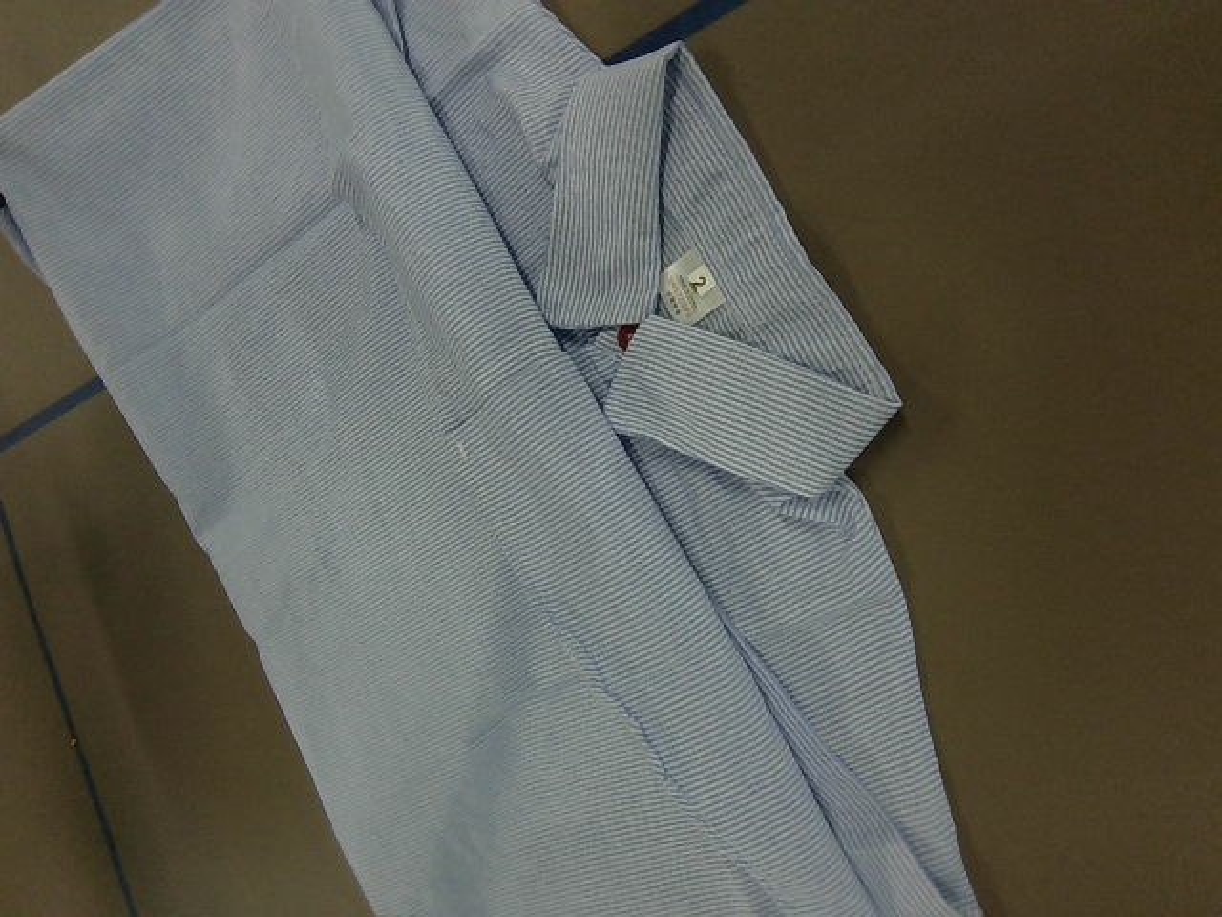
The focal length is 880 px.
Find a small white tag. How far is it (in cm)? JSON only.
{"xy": [694, 287], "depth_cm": 34.4}
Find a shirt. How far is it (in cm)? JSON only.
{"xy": [361, 535], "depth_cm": 43.7}
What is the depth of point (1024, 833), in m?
0.324
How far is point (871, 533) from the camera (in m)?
0.331
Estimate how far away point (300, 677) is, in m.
0.482
